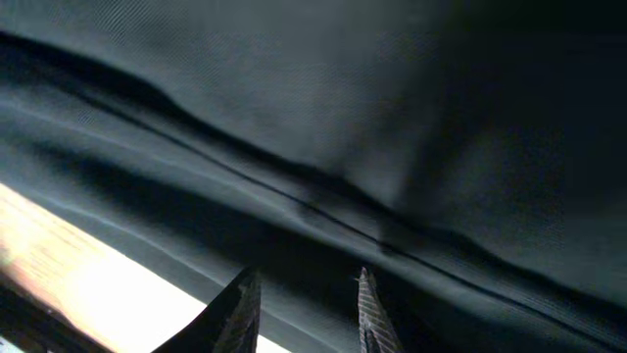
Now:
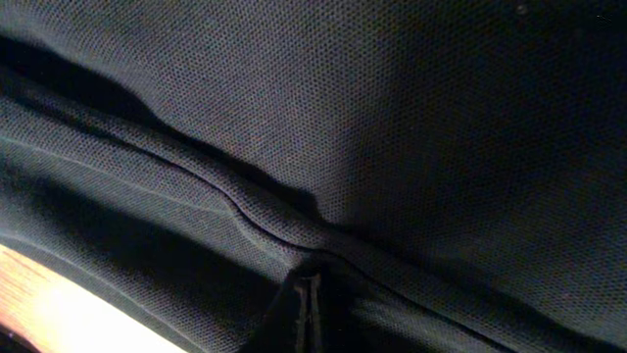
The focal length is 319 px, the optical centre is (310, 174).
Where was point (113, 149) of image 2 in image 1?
[142, 135]
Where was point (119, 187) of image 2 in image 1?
[145, 167]
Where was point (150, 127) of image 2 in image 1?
[169, 118]
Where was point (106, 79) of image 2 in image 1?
[137, 83]
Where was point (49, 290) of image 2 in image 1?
[85, 264]
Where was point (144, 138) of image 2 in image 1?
[165, 126]
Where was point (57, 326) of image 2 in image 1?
[90, 298]
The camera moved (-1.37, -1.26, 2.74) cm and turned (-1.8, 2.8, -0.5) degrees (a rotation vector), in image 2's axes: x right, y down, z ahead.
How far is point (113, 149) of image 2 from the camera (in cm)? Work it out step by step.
In image 1: (142, 135)
Lens distortion: small
Without the rotation = (142, 135) rotated by (1.8, -2.8, 0.5) degrees = (121, 122)
Parallax in y = 122 - 149 = -27 px
Pixels from centre = 122 - 174 = -52 px
Depth = (focal length × move down - pixels from centre × move ahead) / parallax = (319 × (-1.26) - (-52) × 2.74) / (-27) = (-401.94 - (-142.48)) / (-27) = -259.46 / (-27) = 9.6 cm
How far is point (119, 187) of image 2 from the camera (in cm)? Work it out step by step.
In image 1: (145, 167)
Lens distortion: small
Without the rotation = (145, 167) rotated by (1.8, -2.8, 0.5) degrees = (125, 155)
Parallax in y = 155 - 187 = -32 px
Pixels from centre = 155 - 174 = -19 px
Depth = (focal length × move down - pixels from centre × move ahead) / parallax = (319 × (-1.26) - (-19) × 2.74) / (-32) = (-401.94 - (-52.06)) / (-32) = -349.88 / (-32) = 10.9 cm
